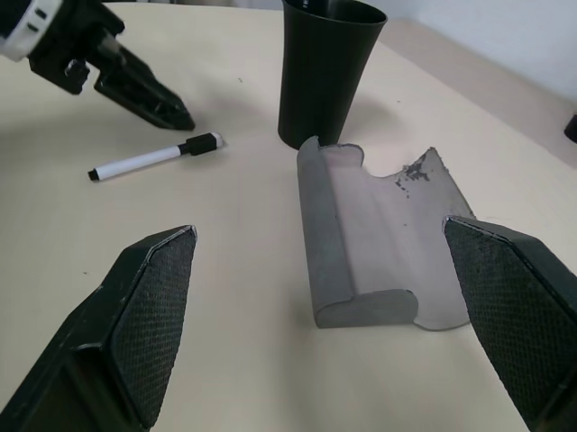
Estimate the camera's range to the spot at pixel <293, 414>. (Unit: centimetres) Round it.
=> 16 centimetres
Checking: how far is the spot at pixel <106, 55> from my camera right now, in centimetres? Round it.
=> 24 centimetres
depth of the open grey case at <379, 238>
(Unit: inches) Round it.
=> 10 inches
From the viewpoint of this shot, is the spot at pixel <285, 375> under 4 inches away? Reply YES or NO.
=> NO
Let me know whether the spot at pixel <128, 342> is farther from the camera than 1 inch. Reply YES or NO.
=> YES
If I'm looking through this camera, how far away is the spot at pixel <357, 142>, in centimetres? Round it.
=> 34 centimetres
